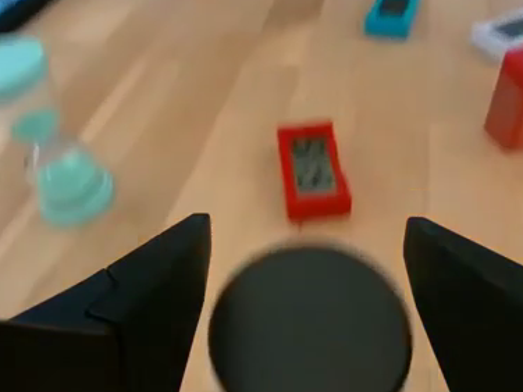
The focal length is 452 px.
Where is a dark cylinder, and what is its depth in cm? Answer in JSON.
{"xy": [310, 333], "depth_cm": 9.3}
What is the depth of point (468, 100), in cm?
30.0
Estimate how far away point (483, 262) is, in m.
0.080
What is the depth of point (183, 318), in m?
0.085
